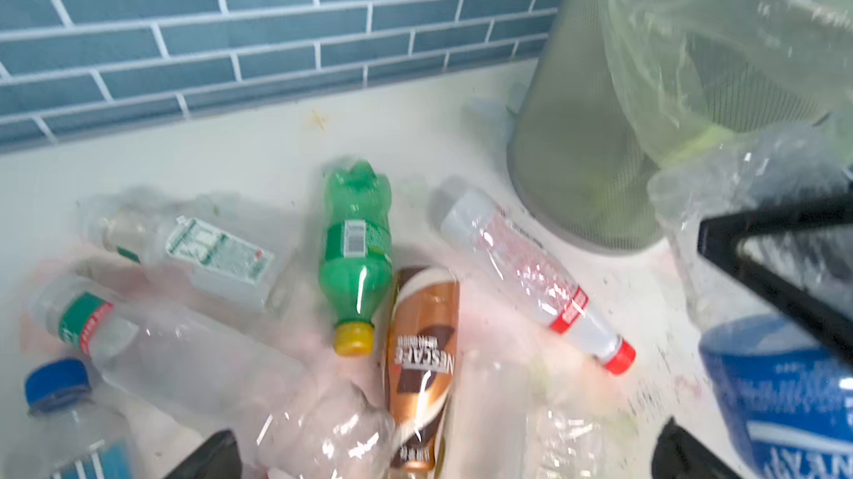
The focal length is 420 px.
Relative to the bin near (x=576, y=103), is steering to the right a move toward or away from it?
Toward

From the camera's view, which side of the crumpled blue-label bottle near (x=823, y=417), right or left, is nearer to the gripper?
Left

